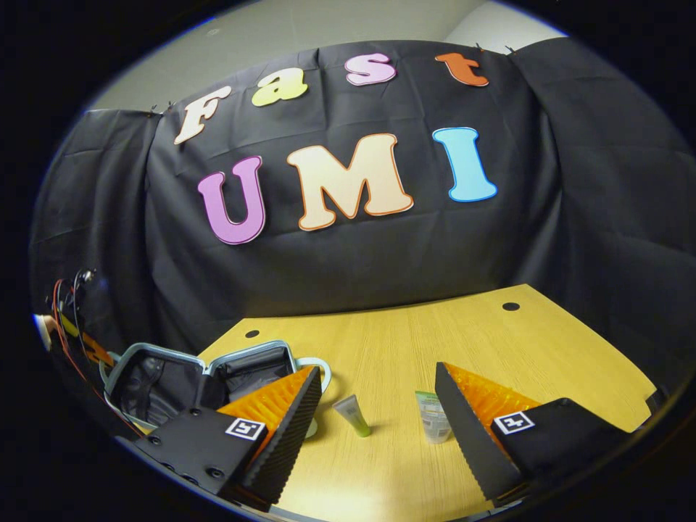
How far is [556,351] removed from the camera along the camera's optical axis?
1.014 ft

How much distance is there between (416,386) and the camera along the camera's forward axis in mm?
384

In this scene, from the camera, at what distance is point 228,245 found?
78.6 centimetres

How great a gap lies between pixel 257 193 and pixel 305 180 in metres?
0.172

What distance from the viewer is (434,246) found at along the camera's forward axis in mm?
704

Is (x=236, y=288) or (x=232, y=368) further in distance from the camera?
(x=236, y=288)

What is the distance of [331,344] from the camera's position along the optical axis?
2.031 feet

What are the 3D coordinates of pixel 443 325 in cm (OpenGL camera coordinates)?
(26.3, -20.6, -58.1)

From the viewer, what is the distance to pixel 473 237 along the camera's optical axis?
679 mm

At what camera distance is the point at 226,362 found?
0.477 metres

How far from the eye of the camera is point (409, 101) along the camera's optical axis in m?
0.617

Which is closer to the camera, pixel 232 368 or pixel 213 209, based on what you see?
pixel 232 368

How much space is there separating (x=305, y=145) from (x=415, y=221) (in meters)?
0.477

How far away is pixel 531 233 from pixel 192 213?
4.348ft

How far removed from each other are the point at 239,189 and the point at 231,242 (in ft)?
0.711

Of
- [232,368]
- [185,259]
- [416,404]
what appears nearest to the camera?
[416,404]

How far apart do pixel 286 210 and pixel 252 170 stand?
213 millimetres

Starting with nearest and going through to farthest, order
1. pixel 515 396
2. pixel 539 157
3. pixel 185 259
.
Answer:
pixel 515 396, pixel 539 157, pixel 185 259

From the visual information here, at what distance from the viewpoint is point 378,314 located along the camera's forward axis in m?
0.746

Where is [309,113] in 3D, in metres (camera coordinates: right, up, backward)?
(-0.158, 0.605, -0.671)

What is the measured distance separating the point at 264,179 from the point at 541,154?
3.430ft

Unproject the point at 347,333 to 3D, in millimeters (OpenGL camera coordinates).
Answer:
(-5, -245, -664)

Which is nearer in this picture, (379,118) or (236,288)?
(379,118)
